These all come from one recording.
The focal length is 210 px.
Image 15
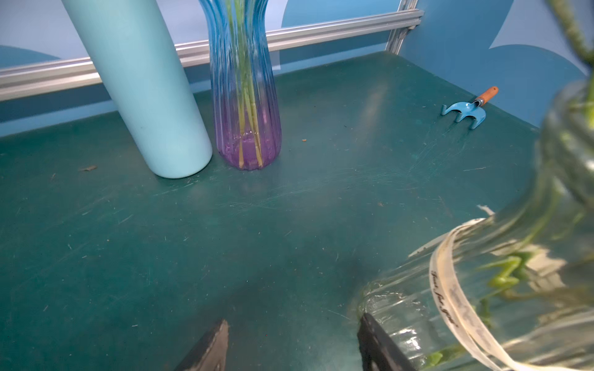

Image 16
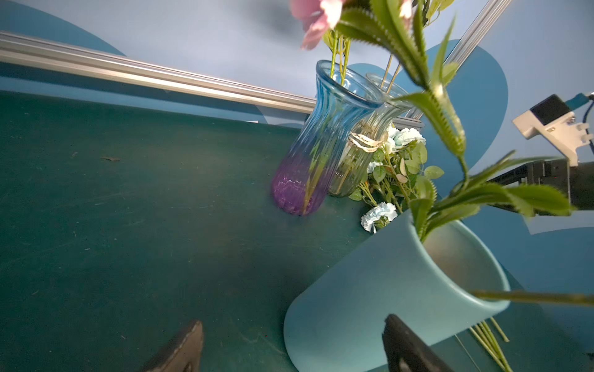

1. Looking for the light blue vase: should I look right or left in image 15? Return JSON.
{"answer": "left"}
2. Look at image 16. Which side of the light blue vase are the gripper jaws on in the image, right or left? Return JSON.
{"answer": "left"}
